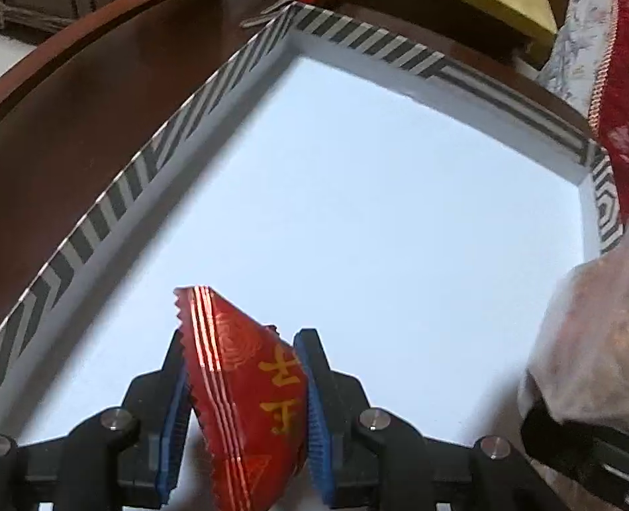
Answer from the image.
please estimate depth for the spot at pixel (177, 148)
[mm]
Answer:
161 mm
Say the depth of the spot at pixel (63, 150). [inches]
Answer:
7.1 in
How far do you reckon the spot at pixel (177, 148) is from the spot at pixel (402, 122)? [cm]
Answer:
13.1 cm
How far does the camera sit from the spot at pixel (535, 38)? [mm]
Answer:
370 mm
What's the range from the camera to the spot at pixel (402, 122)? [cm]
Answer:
22.4 cm
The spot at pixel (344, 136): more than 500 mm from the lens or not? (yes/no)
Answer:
no
